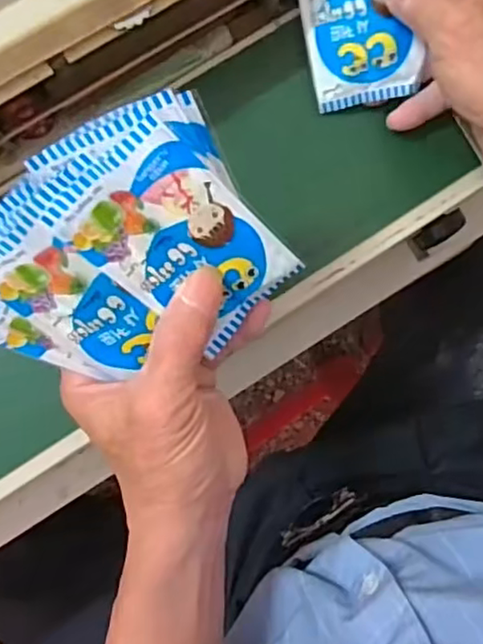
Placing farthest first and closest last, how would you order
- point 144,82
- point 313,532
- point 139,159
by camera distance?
point 313,532, point 144,82, point 139,159

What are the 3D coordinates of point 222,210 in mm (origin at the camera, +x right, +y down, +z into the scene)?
(-8, -48, 280)

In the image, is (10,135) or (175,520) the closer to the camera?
(175,520)

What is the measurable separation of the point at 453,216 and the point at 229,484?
0.824 ft

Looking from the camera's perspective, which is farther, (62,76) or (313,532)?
(313,532)

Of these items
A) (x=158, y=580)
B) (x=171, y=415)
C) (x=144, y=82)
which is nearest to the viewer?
(x=171, y=415)

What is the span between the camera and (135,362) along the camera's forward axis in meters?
0.308

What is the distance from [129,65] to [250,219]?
0.477 ft

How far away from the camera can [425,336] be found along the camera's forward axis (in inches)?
23.17

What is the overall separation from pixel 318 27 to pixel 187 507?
0.274m

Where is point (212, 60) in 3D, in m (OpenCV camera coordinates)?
(-0.017, -0.162, 0.406)

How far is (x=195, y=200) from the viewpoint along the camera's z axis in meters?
0.273

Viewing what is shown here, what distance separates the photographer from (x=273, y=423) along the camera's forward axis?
122.3 centimetres

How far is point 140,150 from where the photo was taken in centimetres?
25.8

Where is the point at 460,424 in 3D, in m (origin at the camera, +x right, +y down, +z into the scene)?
(0.191, 0.090, 0.542)

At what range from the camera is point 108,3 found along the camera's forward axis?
321 mm

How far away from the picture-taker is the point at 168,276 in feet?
0.967

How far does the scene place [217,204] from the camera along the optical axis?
10.95 inches

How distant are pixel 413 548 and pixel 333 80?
0.277 meters

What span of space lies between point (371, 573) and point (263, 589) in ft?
0.313

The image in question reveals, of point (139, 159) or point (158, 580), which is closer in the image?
point (139, 159)

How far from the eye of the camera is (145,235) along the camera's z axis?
0.282 m

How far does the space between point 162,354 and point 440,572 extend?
187 millimetres
